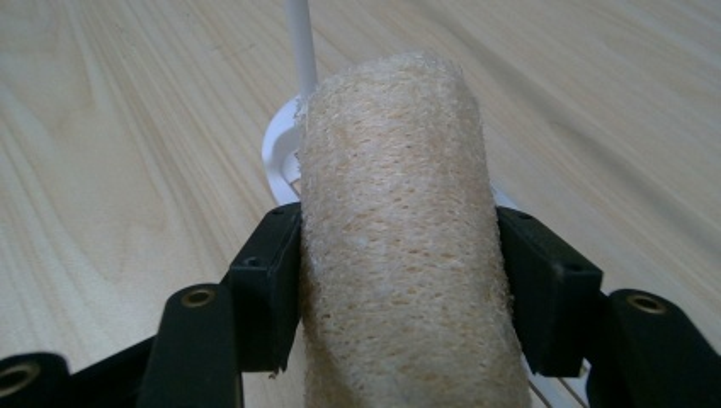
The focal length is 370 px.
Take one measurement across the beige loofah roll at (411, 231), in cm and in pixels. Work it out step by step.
Physical size ≈ 4.2 cm
Opposite edges: (305, 236), (495, 228)
Apparent size = √((495 - 305)² + (236 - 228)²) = 190 px
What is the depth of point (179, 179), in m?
0.152
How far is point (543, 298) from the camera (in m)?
0.069
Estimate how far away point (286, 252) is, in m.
0.076
